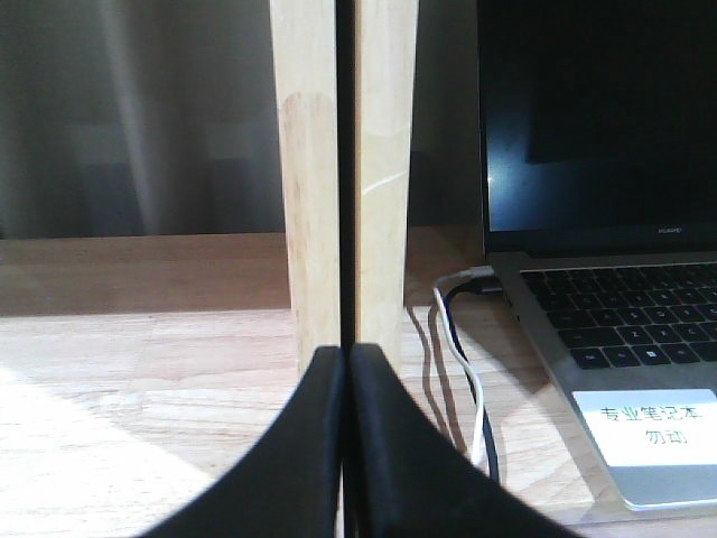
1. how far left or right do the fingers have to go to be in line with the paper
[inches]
right by 6.1 inches
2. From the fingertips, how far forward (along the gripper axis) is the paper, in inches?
~5.0 inches
